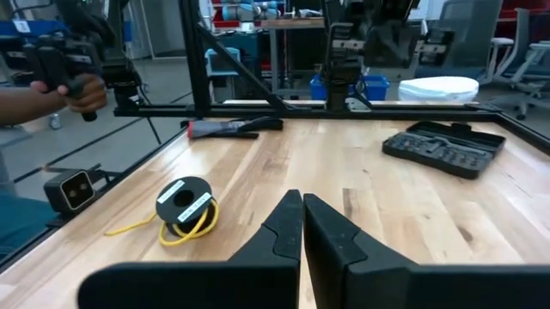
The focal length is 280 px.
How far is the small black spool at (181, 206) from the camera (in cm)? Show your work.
True size ≈ 6.5 cm
Endpoints: (157, 213), (212, 198)
Size in pixels = √((212 − 157)² + (213 − 198)²) = 57 px
Depth = focal length × true size ÷ size in pixels = 280 × 6.5 ÷ 57 = 31.9 cm
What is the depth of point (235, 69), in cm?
69.9
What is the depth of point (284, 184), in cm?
43.4
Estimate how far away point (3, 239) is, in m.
0.574
